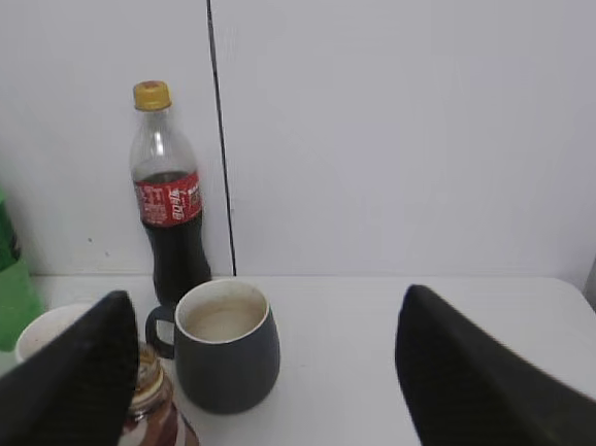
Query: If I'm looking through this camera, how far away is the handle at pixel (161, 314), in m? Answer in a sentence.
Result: Looking through the camera, the handle at pixel (161, 314) is about 0.464 m away.
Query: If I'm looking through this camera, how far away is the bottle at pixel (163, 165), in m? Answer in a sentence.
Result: Looking through the camera, the bottle at pixel (163, 165) is about 0.437 m away.
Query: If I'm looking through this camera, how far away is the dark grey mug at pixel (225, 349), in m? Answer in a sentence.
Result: Looking through the camera, the dark grey mug at pixel (225, 349) is about 0.373 m away.
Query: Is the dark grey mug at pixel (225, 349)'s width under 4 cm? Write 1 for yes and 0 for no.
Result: 0
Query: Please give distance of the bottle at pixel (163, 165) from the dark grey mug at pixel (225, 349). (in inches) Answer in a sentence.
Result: Measured in 3D, the distance from the bottle at pixel (163, 165) to the dark grey mug at pixel (225, 349) is 6.6 in.
